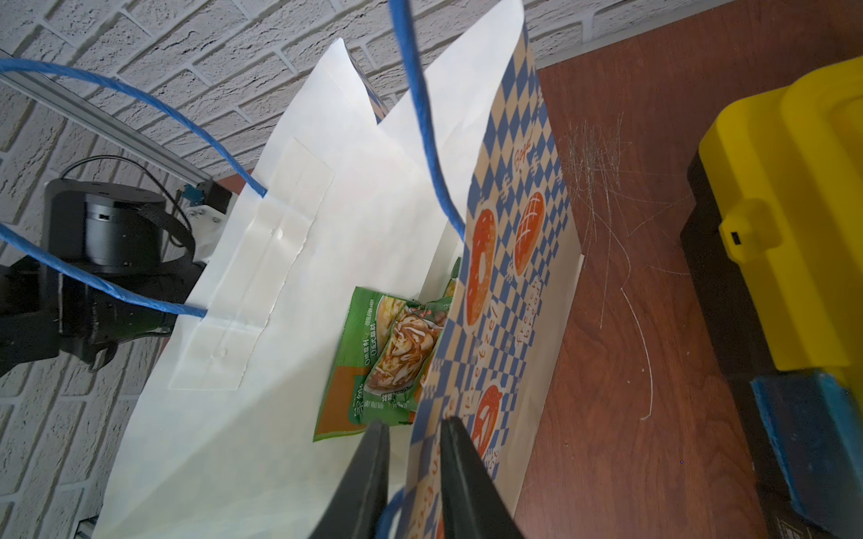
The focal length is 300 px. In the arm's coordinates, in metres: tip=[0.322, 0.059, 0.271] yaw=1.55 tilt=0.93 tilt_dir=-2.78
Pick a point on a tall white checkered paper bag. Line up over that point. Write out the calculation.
Tall white checkered paper bag: at (280, 327)
Where the gripper would land: (420, 438)
Offset right in the picture ≈ -0.141 m
Offset up in the picture ≈ 0.053 m
Picture right, in the arm's axes = (cos(yaw), sin(yaw)) = (cos(1.55), sin(1.55)) = (0.021, 1.000)
Picture up, in the arm's axes = (-sin(yaw), cos(yaw)) = (-1.000, 0.021)
Move = offset right × picture right + offset up × picture up = -0.141 × (0.021, 1.000) + 0.053 × (-1.000, 0.021) = (-0.056, -0.140) m
New position = tip + move = (0.322, 0.059) + (-0.056, -0.140) = (0.266, -0.081) m
Distance to move = √((-0.056)² + (-0.140)²) = 0.151 m
Lined up to begin with (within 0.02 m)? 0.151 ≥ 0.02, so no
